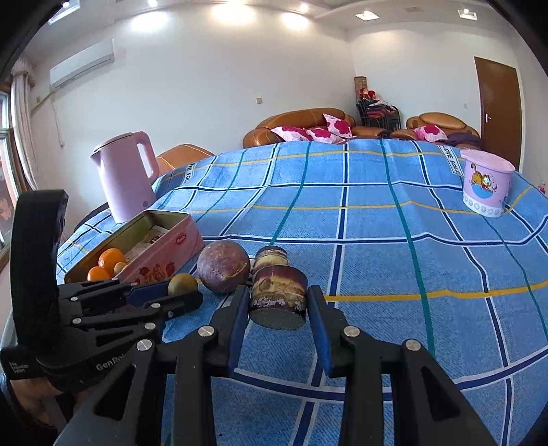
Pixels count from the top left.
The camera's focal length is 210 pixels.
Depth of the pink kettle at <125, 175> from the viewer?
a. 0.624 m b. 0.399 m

b.

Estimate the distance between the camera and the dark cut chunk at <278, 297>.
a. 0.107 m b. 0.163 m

a.

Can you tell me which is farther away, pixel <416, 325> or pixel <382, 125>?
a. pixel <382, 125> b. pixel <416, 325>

a.

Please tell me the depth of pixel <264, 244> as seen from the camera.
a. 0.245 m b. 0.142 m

a.

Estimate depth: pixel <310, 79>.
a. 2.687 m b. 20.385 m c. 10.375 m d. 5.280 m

a.

